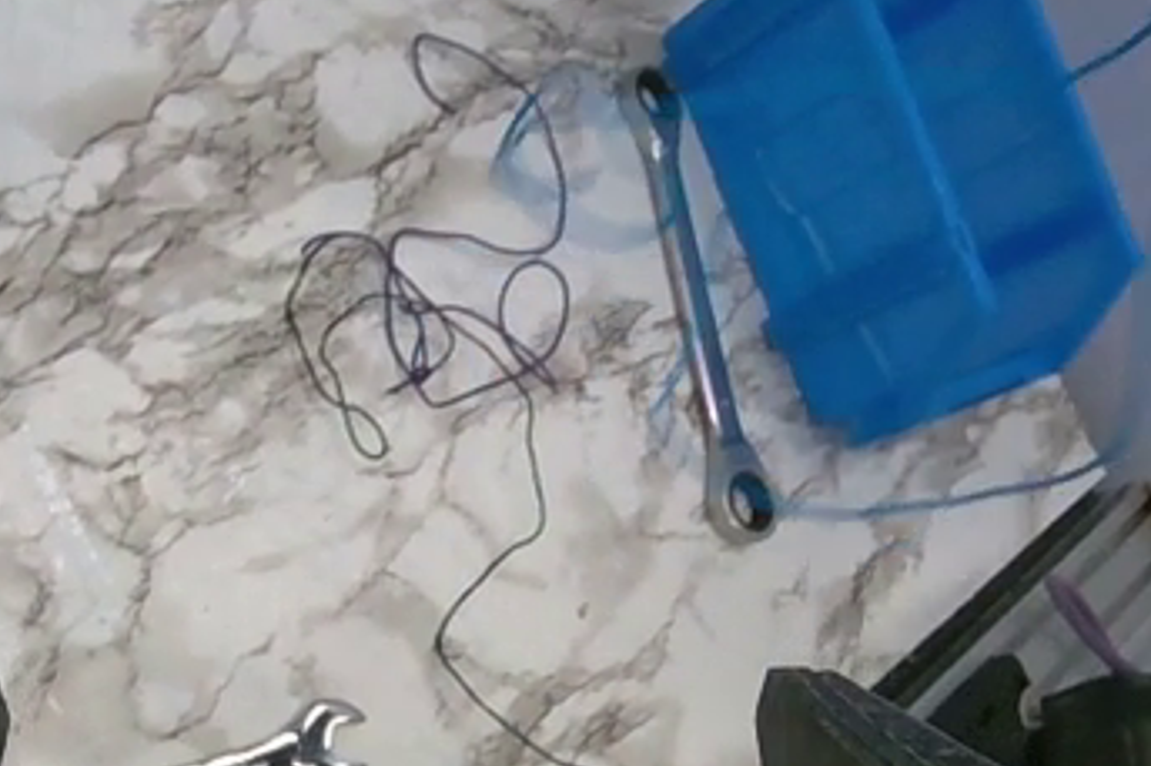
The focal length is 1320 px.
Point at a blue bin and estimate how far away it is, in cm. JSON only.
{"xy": [921, 205], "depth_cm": 55.5}
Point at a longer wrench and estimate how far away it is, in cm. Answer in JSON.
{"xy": [737, 486], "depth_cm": 59.2}
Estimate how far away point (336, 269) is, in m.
0.505
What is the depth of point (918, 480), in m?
0.675
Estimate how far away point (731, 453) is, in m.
0.590
